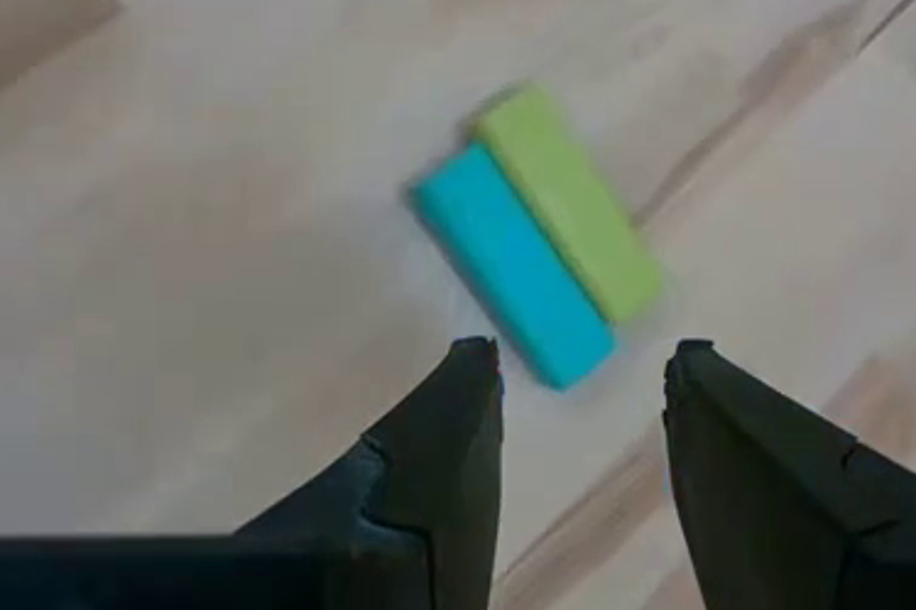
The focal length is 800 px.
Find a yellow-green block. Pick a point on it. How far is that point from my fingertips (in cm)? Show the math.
Where the fingertips would meet: at (587, 374), depth ≈ 11.0 cm
Yellow-green block: at (525, 131), depth ≈ 23.6 cm
Ahead = object depth - fingertip depth = 23.6 - 11.0 = 12.6 cm
Right of the fingertips ≈ -0.7 cm
Down from the fingertips ≈ -5.0 cm
Distance = √(ahead² + right² + down²) = √(12.6² + (-0.7)² + (-5.0)²) = 13.6 cm
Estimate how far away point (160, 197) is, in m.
0.217
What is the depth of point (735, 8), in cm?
27.6
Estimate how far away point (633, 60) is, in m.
0.263
